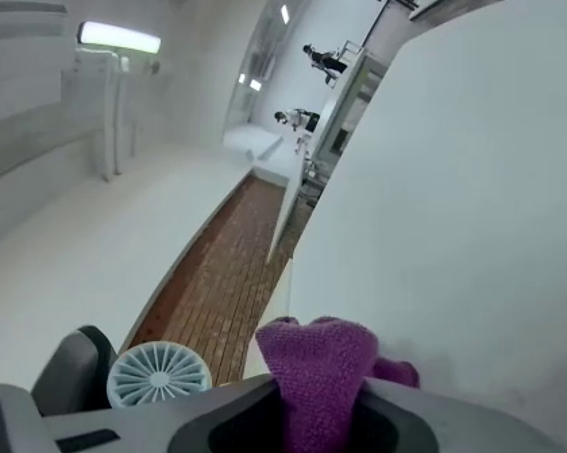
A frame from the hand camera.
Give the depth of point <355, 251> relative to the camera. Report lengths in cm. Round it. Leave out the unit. 26
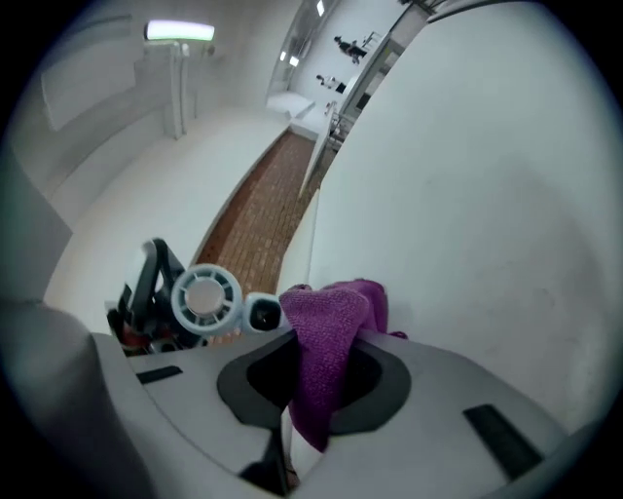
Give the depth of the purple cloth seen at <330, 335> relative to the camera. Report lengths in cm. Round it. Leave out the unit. 7
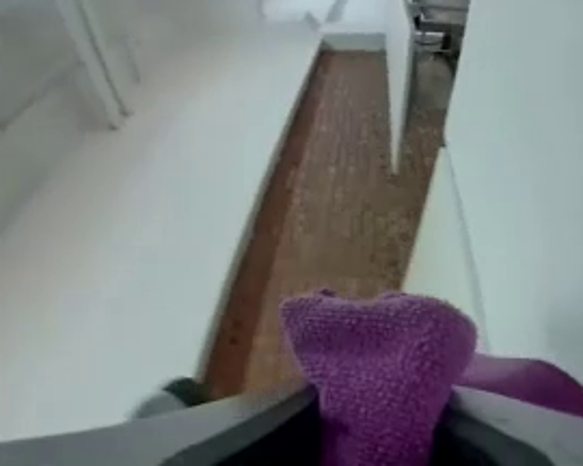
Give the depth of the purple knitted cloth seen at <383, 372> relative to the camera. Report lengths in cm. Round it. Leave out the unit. 8
